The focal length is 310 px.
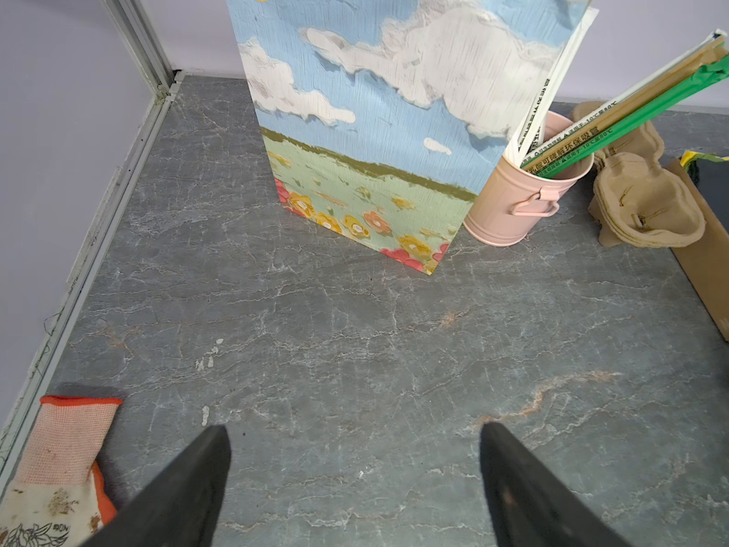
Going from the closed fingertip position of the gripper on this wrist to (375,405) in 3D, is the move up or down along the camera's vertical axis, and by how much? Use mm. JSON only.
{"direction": "down", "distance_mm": 75}

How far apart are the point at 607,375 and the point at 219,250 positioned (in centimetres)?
45.8

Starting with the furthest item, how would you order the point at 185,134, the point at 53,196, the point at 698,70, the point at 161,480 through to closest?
1. the point at 185,134
2. the point at 53,196
3. the point at 698,70
4. the point at 161,480

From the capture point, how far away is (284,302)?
35.2 centimetres

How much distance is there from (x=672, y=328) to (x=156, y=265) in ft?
1.99

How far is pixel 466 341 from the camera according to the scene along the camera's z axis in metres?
0.35

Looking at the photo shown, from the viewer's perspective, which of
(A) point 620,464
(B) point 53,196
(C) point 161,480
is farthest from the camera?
(B) point 53,196

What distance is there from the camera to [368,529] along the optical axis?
276 mm

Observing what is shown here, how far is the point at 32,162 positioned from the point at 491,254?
55.2 cm

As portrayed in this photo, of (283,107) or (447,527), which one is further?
(447,527)

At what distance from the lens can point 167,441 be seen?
28.9 centimetres

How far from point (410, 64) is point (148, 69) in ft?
1.75

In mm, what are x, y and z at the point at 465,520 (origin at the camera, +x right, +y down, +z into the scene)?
(89, 207, 284)

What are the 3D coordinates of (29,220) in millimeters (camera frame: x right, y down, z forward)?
(-387, -57, 333)

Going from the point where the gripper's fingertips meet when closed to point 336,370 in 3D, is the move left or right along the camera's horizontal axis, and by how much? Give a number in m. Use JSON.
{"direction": "left", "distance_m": 0.024}

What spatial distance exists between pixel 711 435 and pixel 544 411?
16.5 centimetres

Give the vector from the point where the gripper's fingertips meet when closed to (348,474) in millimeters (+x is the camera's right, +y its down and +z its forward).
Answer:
(-10, 126, 196)

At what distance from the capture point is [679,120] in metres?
0.52

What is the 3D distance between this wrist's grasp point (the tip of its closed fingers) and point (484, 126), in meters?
0.18

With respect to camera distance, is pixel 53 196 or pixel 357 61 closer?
pixel 357 61

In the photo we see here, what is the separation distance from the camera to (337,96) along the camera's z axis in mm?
224

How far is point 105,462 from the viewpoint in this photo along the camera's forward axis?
0.915 ft

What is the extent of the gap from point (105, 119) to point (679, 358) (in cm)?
78.2

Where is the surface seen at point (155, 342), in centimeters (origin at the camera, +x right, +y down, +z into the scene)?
(-22.9, 7.0, 32.4)

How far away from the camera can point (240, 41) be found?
0.22 metres

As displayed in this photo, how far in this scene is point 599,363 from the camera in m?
0.35

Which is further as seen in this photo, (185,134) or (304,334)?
(185,134)
